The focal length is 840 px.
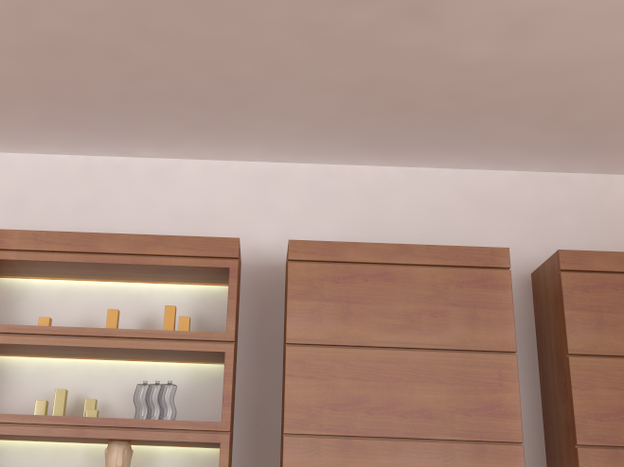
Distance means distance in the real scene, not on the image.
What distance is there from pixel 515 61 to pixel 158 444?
6.59 ft

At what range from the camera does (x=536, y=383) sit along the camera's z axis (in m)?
3.69

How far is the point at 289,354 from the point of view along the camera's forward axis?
329 centimetres

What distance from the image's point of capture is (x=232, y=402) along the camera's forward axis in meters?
3.30

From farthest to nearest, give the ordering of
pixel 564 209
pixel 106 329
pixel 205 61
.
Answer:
pixel 564 209 → pixel 106 329 → pixel 205 61

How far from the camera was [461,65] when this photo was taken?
10.1ft

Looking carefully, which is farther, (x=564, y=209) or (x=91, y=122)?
(x=564, y=209)

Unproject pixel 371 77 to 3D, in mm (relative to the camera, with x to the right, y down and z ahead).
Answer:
(224, -587, 3157)

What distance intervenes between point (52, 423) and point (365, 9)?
190 centimetres

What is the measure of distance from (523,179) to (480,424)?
1271 millimetres

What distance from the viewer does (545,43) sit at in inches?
115

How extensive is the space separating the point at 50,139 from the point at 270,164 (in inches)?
39.9

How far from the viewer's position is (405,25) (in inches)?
111

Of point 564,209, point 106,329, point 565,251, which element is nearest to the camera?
point 106,329

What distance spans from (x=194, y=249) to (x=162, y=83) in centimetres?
68

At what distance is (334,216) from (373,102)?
0.70 meters

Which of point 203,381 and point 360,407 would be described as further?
point 203,381

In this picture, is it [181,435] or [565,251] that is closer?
[181,435]

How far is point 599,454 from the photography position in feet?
10.7

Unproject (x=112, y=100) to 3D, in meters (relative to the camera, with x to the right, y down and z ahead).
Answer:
(-0.81, -0.54, 3.35)

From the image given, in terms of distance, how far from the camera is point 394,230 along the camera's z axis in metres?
3.87

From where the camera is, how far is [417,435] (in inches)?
127

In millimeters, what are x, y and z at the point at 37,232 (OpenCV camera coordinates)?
(-1122, -5, 3378)
